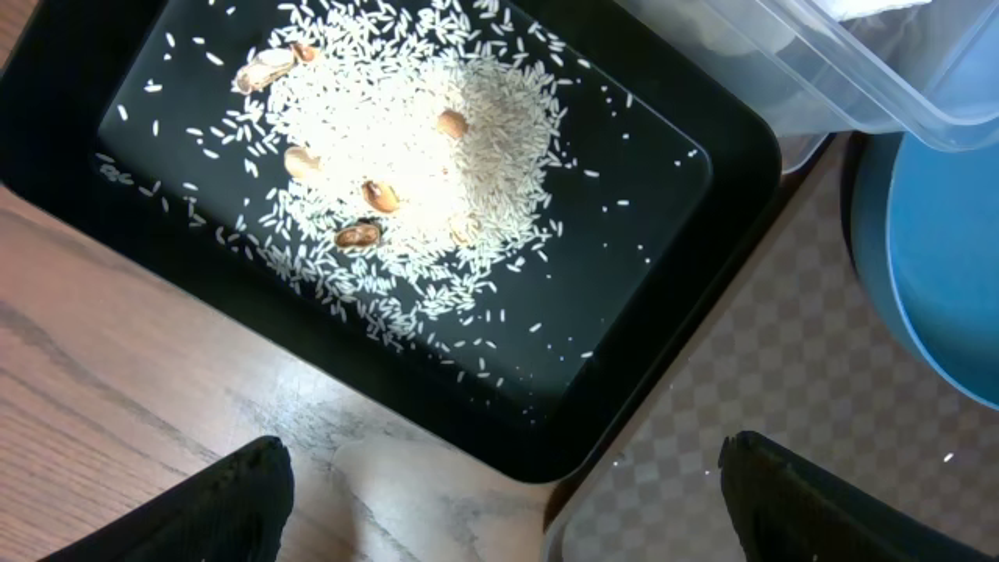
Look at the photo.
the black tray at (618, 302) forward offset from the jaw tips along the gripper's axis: 15.4 centimetres
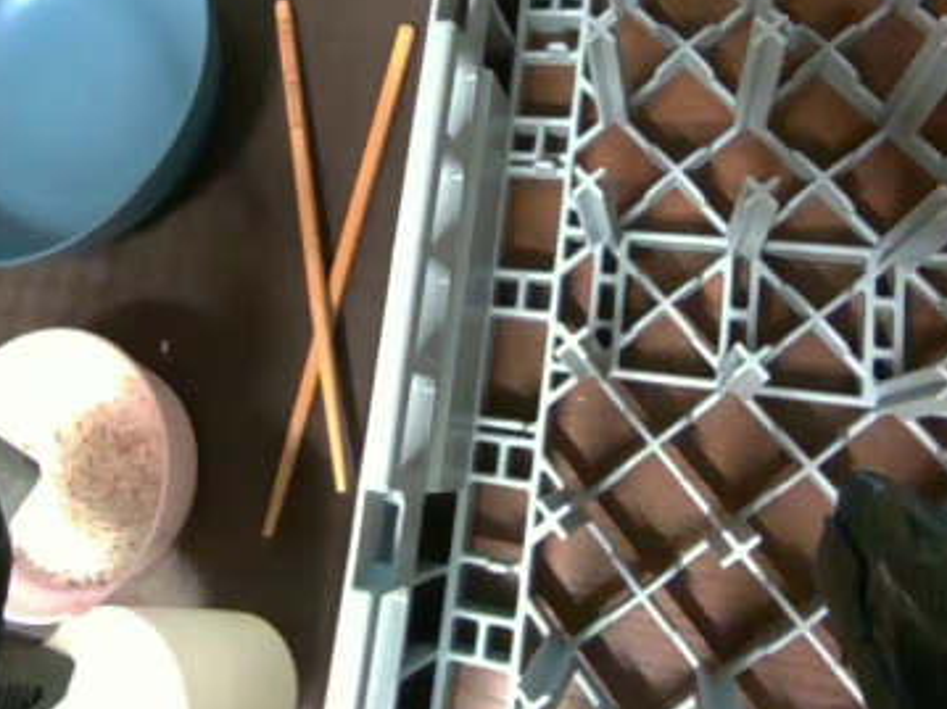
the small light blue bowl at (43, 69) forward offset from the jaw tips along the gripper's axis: 39.2 centimetres
